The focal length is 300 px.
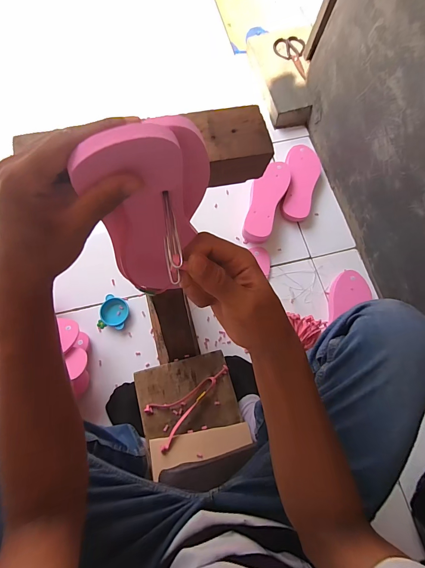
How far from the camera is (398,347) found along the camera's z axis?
0.362 meters

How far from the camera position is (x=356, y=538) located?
1.027 ft

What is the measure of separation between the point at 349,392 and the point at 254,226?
0.507 m

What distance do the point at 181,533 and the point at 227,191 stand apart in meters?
0.765

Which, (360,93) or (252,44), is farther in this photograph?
(252,44)

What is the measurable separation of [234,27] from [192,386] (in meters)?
1.464

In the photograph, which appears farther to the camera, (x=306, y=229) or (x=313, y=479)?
(x=306, y=229)

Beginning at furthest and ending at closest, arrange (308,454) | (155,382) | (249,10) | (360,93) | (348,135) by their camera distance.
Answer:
(249,10), (348,135), (360,93), (155,382), (308,454)

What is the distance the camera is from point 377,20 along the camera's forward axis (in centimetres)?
62.8

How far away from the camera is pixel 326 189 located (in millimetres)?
893

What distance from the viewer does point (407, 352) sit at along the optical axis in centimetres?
36.1

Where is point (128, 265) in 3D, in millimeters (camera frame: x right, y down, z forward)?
(-82, -19, 289)

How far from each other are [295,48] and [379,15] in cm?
39.0

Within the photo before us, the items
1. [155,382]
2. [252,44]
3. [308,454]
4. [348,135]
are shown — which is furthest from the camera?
[252,44]

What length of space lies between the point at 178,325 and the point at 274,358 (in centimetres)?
36.0

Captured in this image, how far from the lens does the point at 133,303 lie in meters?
0.765

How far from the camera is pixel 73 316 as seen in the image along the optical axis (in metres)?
0.739

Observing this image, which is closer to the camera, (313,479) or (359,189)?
(313,479)

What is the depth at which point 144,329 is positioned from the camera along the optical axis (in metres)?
0.758

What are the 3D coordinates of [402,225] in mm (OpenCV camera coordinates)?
(423, -135, 701)

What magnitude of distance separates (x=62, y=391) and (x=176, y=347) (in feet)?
1.205

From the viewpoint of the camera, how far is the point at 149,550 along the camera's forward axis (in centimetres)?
40.2

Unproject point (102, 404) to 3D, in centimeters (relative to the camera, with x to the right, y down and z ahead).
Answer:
(-25.8, 27.5, 70.7)
